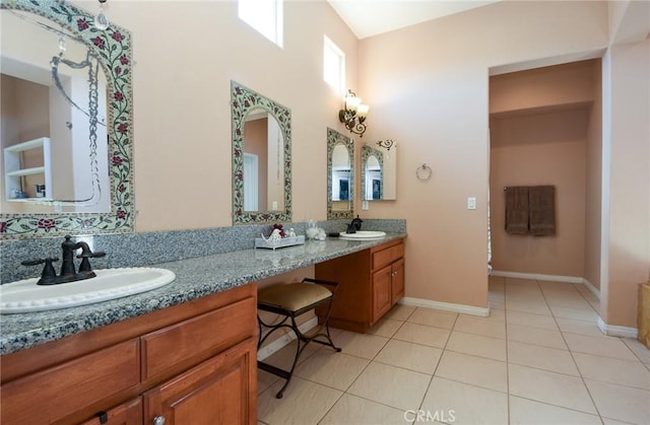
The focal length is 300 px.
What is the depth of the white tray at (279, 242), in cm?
202.5
